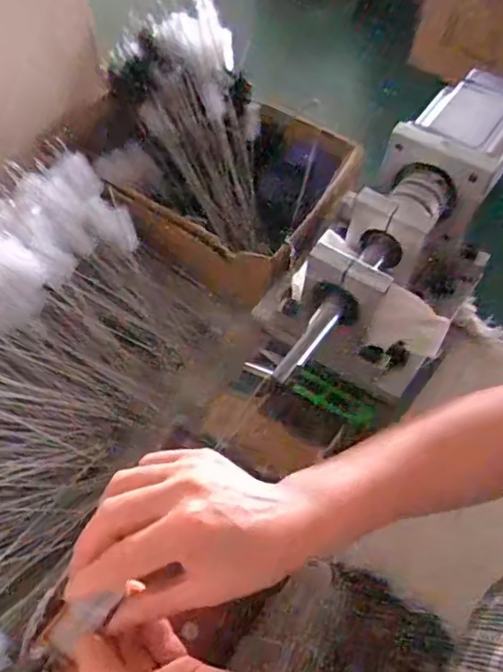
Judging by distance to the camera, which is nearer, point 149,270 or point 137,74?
point 149,270

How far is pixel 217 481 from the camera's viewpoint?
0.32 meters

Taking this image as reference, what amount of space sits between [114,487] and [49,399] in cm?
19.2

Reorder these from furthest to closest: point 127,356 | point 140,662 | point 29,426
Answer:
1. point 127,356
2. point 29,426
3. point 140,662

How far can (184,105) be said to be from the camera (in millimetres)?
657

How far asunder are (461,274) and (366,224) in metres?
0.13

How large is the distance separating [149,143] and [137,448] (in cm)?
33.9

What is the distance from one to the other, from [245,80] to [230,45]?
3.9 centimetres

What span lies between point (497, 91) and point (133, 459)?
1.440ft

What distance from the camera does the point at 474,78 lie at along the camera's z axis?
1.800 feet

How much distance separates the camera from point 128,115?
0.66m

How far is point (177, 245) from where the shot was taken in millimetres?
567

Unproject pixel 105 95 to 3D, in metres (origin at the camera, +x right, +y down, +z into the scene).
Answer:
(-0.160, -0.254, 0.664)

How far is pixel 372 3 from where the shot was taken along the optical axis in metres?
1.11

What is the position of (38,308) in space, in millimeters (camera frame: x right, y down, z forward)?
(-179, -22, 491)

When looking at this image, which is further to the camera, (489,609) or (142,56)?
(142,56)

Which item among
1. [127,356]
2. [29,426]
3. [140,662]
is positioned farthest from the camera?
[127,356]

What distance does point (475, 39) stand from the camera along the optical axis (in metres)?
0.72

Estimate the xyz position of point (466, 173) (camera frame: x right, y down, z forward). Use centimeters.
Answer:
(16.7, -12.4, 50.5)

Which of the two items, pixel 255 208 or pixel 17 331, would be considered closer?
pixel 17 331

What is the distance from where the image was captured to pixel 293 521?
1.034 feet

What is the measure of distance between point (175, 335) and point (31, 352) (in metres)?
0.14

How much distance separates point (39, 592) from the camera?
41.0cm
